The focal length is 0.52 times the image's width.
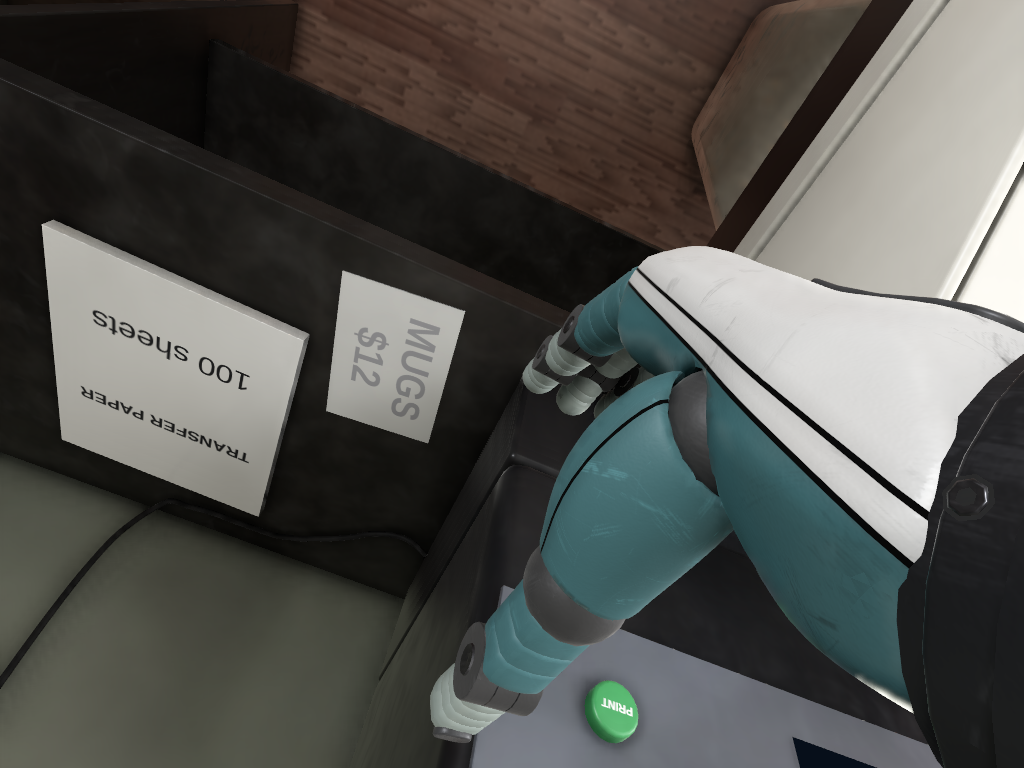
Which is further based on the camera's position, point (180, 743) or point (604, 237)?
point (604, 237)

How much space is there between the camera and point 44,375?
54.3 centimetres

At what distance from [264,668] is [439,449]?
30.3 cm

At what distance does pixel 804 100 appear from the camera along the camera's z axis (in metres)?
0.51

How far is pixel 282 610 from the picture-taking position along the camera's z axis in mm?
620

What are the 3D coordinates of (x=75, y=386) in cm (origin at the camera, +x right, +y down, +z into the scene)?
(-42.0, 0.2, 52.9)

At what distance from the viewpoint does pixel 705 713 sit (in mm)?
272

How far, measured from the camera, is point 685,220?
1.09 metres

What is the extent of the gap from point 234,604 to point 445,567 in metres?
0.31

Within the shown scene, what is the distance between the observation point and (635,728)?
245 millimetres

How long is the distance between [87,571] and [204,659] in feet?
0.48

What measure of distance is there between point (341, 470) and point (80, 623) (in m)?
0.29

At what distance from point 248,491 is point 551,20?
0.88 meters

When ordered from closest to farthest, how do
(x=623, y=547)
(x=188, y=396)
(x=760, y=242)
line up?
1. (x=623, y=547)
2. (x=760, y=242)
3. (x=188, y=396)

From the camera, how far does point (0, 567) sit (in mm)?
546

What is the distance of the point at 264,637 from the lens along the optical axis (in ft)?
1.94

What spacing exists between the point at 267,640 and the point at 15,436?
14.11 inches

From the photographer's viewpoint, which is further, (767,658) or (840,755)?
(767,658)

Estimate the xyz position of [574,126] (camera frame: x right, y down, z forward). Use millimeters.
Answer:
(117, -480, 1024)

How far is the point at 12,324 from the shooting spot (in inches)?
20.07

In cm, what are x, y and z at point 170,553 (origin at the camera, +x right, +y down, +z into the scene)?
(-38.4, 19.1, 61.8)

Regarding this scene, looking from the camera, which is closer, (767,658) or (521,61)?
(767,658)

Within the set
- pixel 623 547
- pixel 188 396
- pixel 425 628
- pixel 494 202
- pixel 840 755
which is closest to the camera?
pixel 623 547
